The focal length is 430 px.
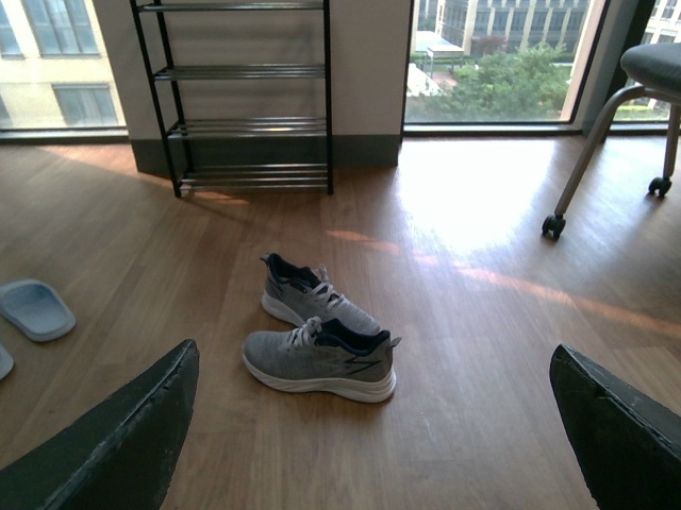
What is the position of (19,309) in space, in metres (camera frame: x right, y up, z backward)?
(-0.658, -0.102, -0.859)

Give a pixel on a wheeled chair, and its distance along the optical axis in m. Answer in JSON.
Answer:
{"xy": [655, 69], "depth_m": 0.865}

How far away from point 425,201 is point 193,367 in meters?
1.240

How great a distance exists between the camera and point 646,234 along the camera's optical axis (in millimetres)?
1114

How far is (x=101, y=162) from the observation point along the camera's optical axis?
1.556 meters

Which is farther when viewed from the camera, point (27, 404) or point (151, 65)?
point (151, 65)

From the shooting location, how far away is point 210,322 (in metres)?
0.839

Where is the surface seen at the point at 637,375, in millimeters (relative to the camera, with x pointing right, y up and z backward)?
(507, -197, -716)

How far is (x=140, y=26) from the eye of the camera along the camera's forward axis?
3.772 feet

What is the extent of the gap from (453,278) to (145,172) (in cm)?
113.1

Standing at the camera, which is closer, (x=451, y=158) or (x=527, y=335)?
(x=527, y=335)

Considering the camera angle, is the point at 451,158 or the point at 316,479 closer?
the point at 316,479

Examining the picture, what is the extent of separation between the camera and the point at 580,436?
87 mm

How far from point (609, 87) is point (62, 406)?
6.927 feet

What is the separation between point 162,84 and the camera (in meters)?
1.306

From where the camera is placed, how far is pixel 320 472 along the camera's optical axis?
0.586 m

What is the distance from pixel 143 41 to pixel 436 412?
48.23 inches

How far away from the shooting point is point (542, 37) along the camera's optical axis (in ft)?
5.627
